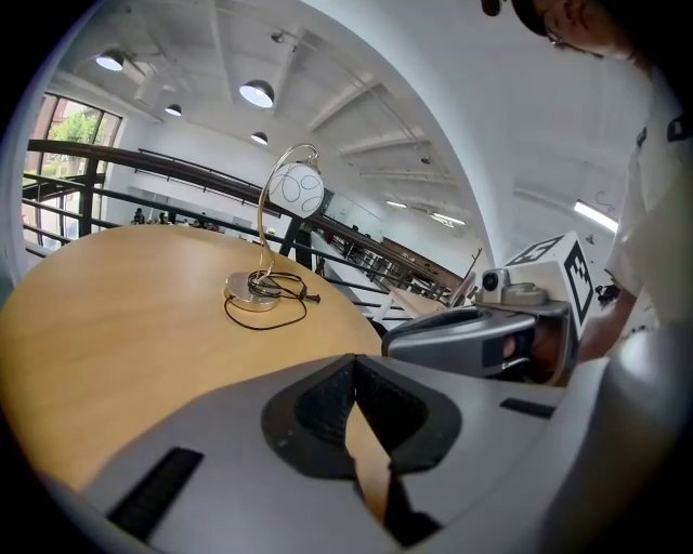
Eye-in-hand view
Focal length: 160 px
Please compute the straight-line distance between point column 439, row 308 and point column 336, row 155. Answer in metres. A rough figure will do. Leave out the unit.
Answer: 6.2
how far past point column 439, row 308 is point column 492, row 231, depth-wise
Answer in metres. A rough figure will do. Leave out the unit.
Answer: 1.0
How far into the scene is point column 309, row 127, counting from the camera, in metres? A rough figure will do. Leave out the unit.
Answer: 4.1
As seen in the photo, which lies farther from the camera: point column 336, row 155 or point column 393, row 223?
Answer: point column 393, row 223
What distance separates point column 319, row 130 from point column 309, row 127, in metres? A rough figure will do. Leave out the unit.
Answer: 0.4
